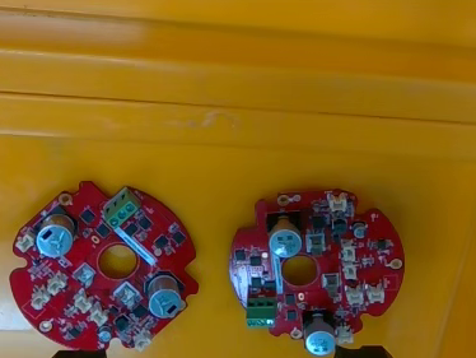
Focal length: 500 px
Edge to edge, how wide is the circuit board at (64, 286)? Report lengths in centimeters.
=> Roughly 9 centimeters
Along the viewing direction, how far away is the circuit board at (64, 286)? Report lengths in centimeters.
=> Roughly 25 centimeters
